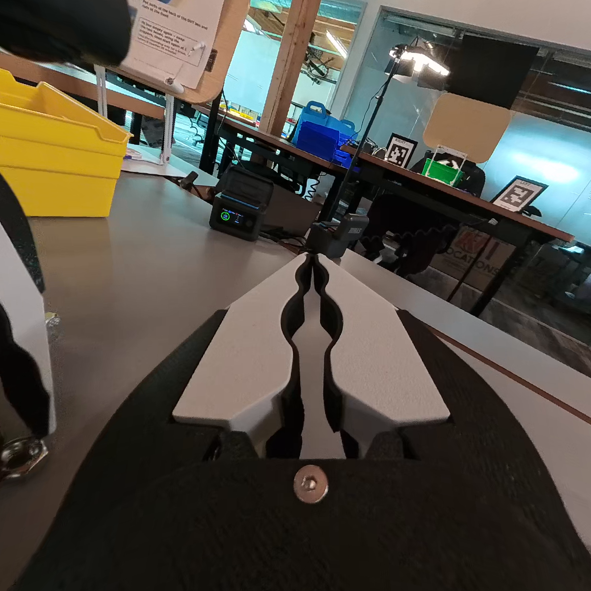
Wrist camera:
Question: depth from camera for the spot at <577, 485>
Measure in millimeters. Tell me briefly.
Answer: Relative to the camera, the spot at <577, 485> sits at a depth of 238 millimeters.

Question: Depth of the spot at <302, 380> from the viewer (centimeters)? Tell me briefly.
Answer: The z-distance from the camera to the spot at <302, 380> is 23.9 centimeters.

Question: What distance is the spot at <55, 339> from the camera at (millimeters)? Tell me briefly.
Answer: The z-distance from the camera to the spot at <55, 339> is 199 millimeters.

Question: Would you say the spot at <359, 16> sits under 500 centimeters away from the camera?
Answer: Yes.

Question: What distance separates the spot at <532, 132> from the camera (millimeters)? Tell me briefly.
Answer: The spot at <532, 132> is at a depth of 2772 millimeters.

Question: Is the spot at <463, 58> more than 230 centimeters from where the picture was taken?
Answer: No.

